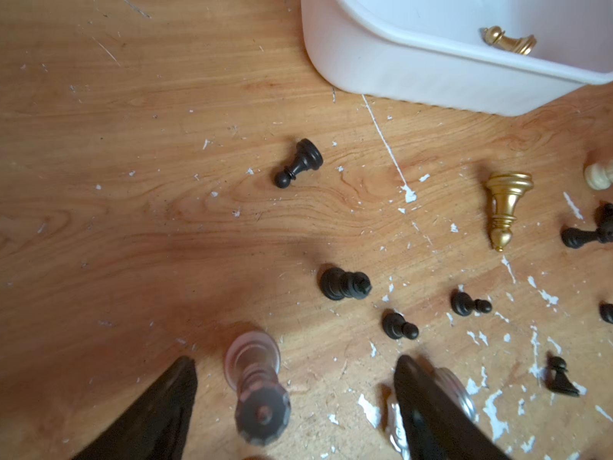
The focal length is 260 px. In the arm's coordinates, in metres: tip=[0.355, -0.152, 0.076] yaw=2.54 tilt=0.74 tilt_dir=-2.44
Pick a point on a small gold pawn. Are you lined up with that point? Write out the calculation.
Small gold pawn: pixel (507, 186)
Going straight down, the gripper lands at: (270, 340)
Gap right in the picture: about 0.175 m
Gap up in the picture: about 0.097 m
Picture right, in the arm's axes = (cos(yaw), sin(yaw)) = (cos(2.54), sin(2.54)) = (-0.824, 0.566)
Picture up, in the arm's axes = (-sin(yaw), cos(yaw)) = (-0.566, -0.824)
Move = gap right * picture right + gap up * picture up = 0.175 * (-0.824, 0.566) + 0.097 * (-0.566, -0.824) = (-0.199, 0.019) m
Target = tip + move = (0.355, -0.152) + (-0.199, 0.019) = (0.156, -0.133) m
Distance to move = sqrt((-0.199)^2 + 0.019^2) = 0.200 m
Lined up (within 0.02 m)? 0.200 >= 0.02, so no
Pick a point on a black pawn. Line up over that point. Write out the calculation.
Black pawn: pixel (308, 158)
Going straight down, the gripper lands at: (270, 340)
Gap right in the picture: about 0.020 m
Gap up in the picture: about 0.102 m
Picture right, in the arm's axes = (cos(yaw), sin(yaw)) = (cos(2.54), sin(2.54)) = (-0.824, 0.566)
Picture up, in the arm's axes = (-sin(yaw), cos(yaw)) = (-0.566, -0.824)
Move = gap right * picture right + gap up * picture up = 0.020 * (-0.824, 0.566) + 0.102 * (-0.566, -0.824) = (-0.074, -0.073) m
Target = tip + move = (0.355, -0.152) + (-0.074, -0.073) = (0.281, -0.225) m
Distance to move = sqrt((-0.074)^2 + (-0.073)^2) = 0.104 m
Lined up already (within 0.02 m)? 0.104 >= 0.02, so no
